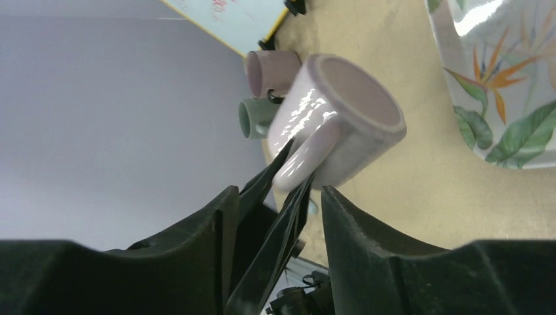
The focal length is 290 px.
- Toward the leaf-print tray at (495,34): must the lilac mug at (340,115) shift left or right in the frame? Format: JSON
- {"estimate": "right"}
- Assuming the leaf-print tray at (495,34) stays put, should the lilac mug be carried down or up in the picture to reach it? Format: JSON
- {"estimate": "up"}
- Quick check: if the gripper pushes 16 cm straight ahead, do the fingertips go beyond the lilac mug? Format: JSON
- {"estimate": true}
